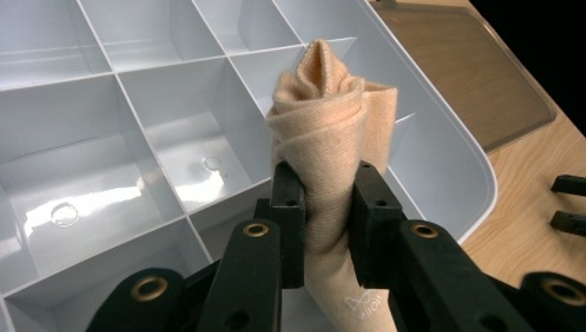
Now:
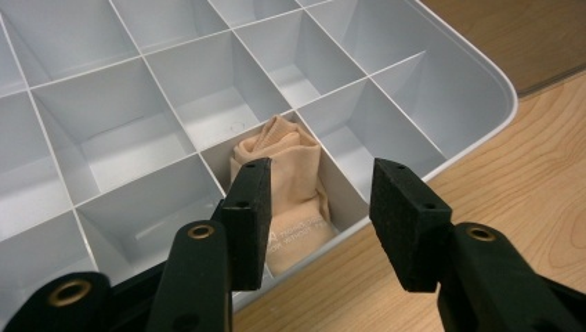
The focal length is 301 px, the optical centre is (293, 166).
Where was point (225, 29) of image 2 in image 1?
[220, 55]
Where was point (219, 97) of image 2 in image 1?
[193, 123]
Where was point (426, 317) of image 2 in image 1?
out of view
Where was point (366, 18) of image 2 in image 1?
[358, 64]
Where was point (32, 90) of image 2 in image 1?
out of view
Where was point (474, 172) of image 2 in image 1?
hidden
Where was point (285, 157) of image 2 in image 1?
hidden
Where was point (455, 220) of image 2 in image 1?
hidden
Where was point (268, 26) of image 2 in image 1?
[265, 58]
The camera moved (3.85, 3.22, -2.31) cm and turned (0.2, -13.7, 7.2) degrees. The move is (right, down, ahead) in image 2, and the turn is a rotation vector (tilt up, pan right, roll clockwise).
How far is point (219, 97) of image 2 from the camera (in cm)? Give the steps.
Match in image 1: (193, 123)
Lens distortion: small
With the camera's turn undone = (193, 123) rotated by (-0.2, 13.7, -7.2) degrees = (264, 134)
Disparity in x = 264 - 219 = 45 px
Pixels from centre = 264 - 293 = -29 px
Depth = (focal length × move right - pixels from centre × move ahead) / disparity = (301 × 3.85 - (-29) × (-2.31)) / 45 = (1158.85 - 66.99) / 45 = 1091.86 / 45 = 24.3 cm
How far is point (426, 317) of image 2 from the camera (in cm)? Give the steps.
Match in image 1: out of view, so can't triangulate
Depth ≈ 18.8 cm
